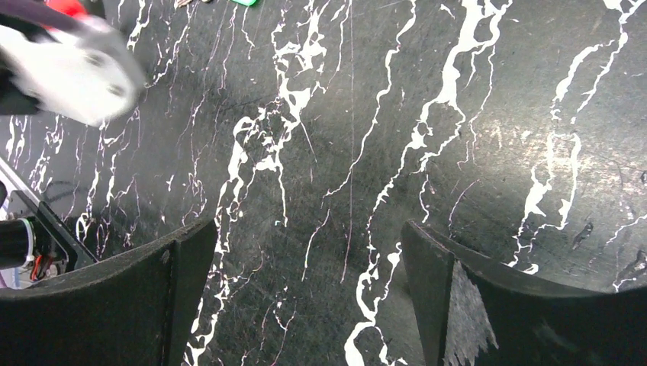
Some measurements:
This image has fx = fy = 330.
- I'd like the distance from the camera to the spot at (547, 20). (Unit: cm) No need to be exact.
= 16
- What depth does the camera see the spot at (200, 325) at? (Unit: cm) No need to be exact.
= 28
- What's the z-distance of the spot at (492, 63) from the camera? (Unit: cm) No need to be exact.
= 17
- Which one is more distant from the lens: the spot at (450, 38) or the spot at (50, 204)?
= spot at (50, 204)
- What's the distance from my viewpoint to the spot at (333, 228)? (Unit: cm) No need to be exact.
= 21
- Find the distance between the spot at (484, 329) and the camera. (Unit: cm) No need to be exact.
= 7
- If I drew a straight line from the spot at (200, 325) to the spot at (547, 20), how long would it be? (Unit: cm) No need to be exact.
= 31
